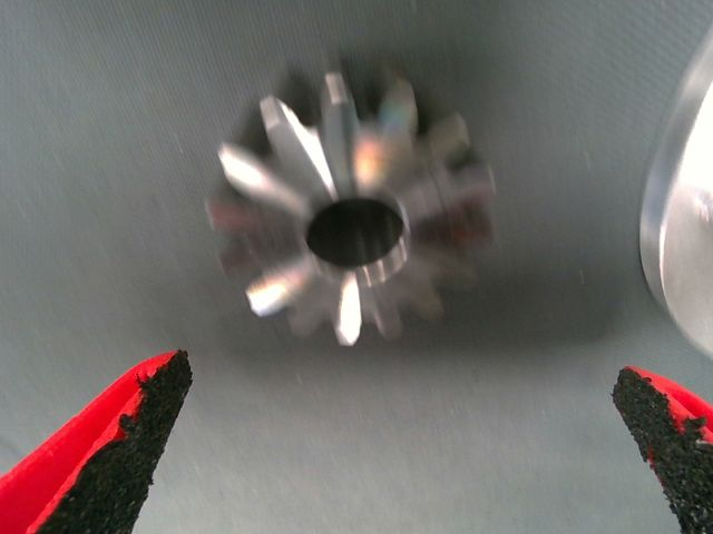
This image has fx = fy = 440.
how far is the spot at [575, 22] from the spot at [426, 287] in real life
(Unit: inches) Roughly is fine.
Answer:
2 in
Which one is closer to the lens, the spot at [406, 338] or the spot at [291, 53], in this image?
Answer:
the spot at [291, 53]
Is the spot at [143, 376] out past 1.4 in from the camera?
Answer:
yes
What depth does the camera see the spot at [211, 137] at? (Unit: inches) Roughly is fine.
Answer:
3 in
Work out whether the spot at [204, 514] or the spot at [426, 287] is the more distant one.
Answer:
the spot at [204, 514]
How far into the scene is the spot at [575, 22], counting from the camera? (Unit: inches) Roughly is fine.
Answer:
3 in
